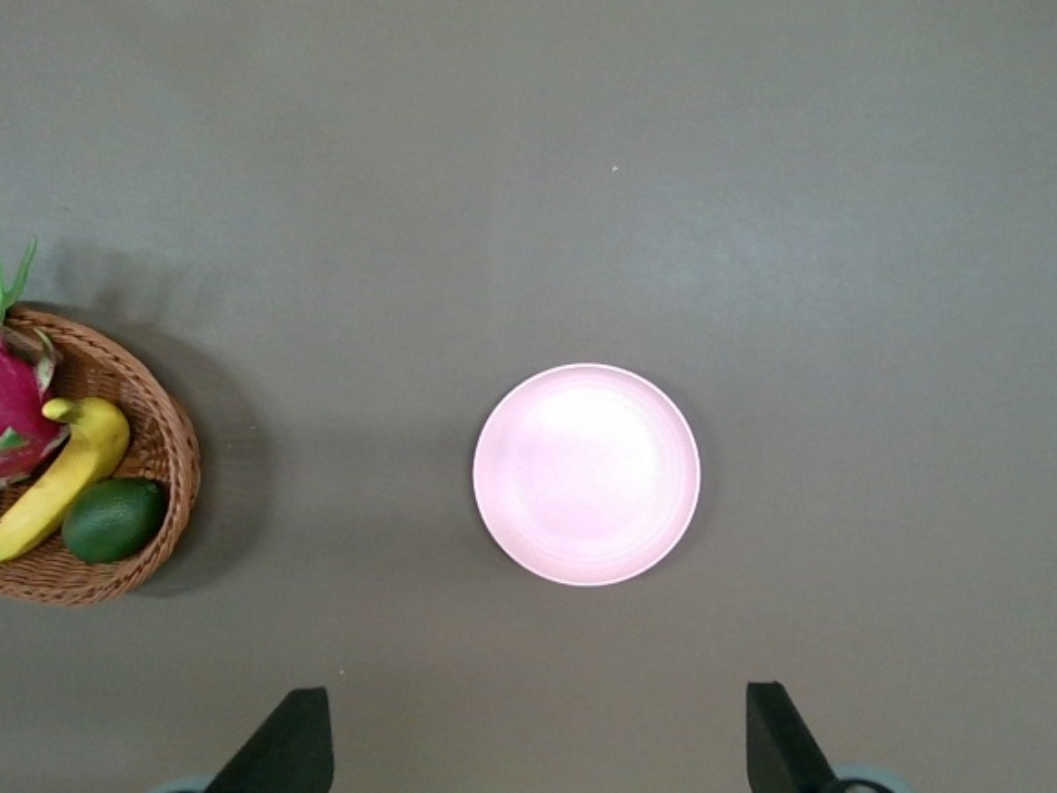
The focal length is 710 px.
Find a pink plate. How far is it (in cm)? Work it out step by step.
Location: (587, 454)
Edge pixels: (474, 473), (698, 473)
Span in the image = 698 - 474 = 224 px
Actual span ≈ 19.6 cm
Distance = focal length * actual span / span in the image = 710 * 19.6 / 224 = 62.1 cm
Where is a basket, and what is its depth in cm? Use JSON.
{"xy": [101, 369], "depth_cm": 60.6}
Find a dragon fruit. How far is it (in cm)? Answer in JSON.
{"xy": [28, 436], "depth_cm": 56.5}
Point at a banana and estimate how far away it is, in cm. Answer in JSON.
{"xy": [97, 445], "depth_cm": 58.9}
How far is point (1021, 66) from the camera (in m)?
0.575
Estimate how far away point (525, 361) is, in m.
0.624
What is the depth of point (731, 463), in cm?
63.2
